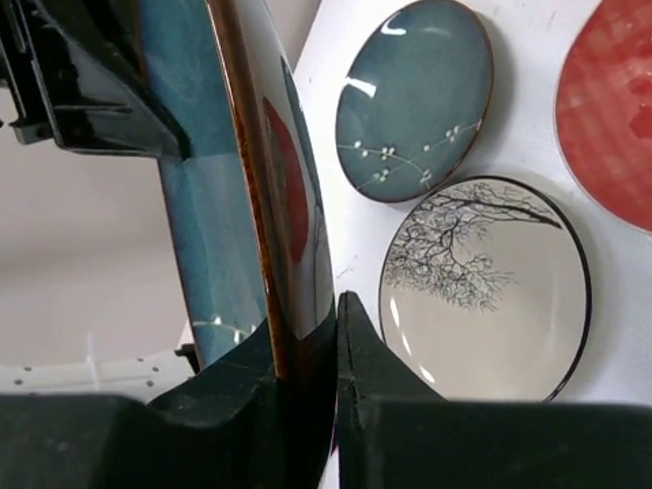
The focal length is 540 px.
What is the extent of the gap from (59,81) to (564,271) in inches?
14.02

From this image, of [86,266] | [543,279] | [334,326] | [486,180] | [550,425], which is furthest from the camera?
[86,266]

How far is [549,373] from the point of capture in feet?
1.311

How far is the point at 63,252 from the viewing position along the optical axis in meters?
0.748

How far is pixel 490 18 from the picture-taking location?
1.645 feet

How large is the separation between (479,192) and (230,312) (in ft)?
1.031

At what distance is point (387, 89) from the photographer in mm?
588

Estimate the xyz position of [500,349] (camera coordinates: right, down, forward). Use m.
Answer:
(0.146, 0.088, 0.444)

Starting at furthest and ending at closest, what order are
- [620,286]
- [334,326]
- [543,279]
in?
[543,279]
[620,286]
[334,326]

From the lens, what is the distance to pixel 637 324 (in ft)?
1.209

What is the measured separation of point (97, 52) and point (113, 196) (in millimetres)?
531

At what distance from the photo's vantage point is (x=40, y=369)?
490 millimetres

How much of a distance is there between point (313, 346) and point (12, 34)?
251 millimetres

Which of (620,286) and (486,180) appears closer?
(620,286)

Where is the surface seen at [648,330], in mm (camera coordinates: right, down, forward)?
(224, 60, 363)

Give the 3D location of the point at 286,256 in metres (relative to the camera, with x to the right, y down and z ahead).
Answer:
(-0.007, 0.002, 0.100)

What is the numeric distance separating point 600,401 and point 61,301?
0.706 metres

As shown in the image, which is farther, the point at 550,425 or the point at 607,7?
the point at 607,7

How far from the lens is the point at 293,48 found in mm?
762

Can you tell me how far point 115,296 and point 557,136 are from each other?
668 mm

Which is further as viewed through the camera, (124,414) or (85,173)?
(85,173)

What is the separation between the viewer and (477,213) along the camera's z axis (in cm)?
47.4

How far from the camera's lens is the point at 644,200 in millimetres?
355
